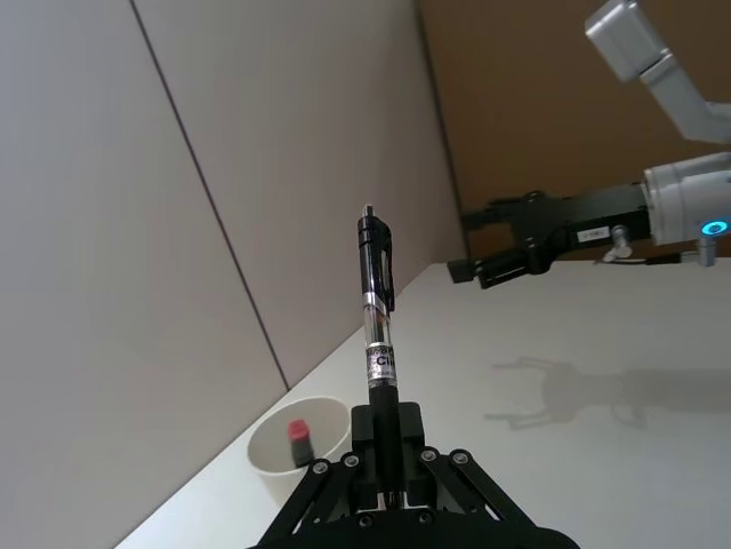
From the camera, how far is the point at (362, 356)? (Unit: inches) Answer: about 26.0 inches
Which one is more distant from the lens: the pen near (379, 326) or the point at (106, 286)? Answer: the point at (106, 286)
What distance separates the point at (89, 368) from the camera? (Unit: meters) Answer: about 0.432 meters
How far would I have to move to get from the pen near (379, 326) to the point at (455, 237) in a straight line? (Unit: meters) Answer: about 0.861 meters
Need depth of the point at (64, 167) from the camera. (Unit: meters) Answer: about 0.414 meters
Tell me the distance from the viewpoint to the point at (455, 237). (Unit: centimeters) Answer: about 101.0 centimeters
